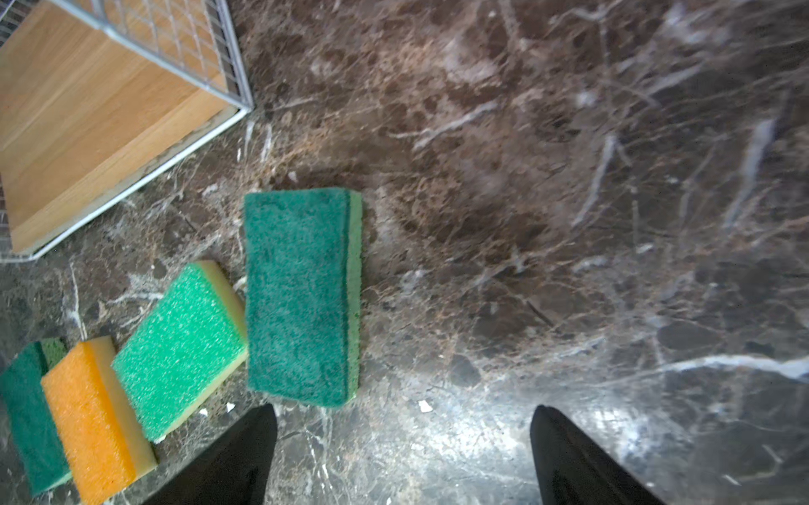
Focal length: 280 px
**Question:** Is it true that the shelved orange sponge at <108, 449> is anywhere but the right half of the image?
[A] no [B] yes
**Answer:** B

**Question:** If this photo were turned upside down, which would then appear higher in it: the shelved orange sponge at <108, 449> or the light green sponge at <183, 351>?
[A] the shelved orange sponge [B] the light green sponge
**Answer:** A

